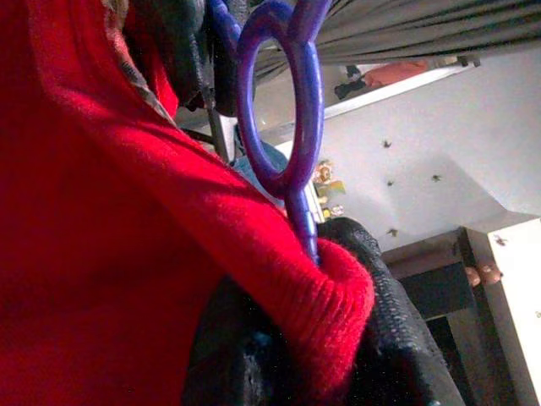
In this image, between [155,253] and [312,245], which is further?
[155,253]

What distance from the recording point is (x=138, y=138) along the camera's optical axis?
7.6cm

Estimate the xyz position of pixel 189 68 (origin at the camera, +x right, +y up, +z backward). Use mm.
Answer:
(-21, 34, -88)

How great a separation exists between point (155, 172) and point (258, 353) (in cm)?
3.9

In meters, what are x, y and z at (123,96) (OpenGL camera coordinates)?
(-0.038, 0.027, -0.090)

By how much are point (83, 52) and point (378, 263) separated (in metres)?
0.094

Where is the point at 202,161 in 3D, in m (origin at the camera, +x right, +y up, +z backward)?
(-0.014, 0.008, -0.073)

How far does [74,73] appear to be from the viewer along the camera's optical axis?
0.296ft

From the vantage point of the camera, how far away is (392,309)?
0.059m

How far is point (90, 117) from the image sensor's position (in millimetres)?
80

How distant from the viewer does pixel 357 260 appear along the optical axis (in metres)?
0.066

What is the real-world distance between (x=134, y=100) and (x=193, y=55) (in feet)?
0.065

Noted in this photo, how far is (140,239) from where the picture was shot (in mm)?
90

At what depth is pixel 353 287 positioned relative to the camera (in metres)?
0.057

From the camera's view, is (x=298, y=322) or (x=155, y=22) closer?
(x=298, y=322)

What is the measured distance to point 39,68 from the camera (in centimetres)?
8.9

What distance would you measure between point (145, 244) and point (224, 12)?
6.5 centimetres

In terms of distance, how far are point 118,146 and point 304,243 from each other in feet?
0.149

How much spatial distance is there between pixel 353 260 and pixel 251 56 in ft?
0.171

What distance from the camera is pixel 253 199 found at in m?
0.065
